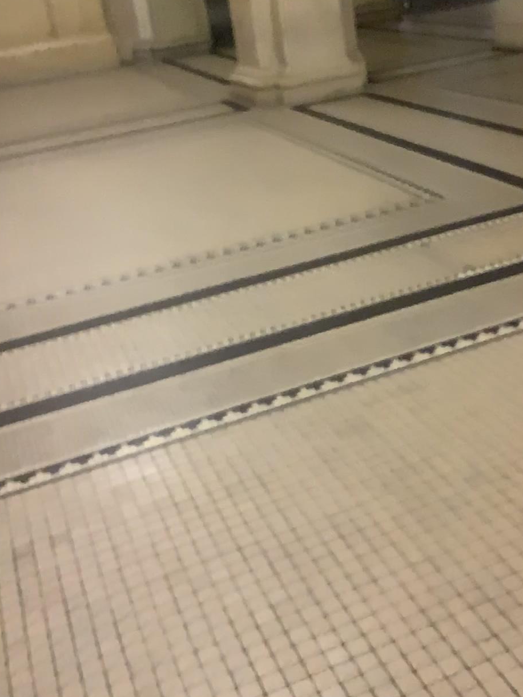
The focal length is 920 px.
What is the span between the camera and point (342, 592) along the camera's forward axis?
1973mm

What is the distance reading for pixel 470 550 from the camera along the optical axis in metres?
2.03

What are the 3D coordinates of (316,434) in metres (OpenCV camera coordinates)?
(0.16, 0.24, 2.59)

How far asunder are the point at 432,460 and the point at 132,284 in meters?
1.94

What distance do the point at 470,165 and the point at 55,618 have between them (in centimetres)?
350

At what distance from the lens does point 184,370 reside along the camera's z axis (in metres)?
3.11

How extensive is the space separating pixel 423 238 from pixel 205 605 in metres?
2.30

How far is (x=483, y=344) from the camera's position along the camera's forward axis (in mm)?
2909

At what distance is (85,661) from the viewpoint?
6.32 feet

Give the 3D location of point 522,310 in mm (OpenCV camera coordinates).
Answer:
(888, -128, 3087)

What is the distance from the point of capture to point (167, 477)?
2.51 meters

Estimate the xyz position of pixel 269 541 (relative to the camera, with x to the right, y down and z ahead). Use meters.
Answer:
(0.02, 0.45, 2.18)

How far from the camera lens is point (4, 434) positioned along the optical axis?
2.88 meters

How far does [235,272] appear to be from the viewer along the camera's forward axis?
390 centimetres

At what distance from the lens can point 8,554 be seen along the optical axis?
230 centimetres
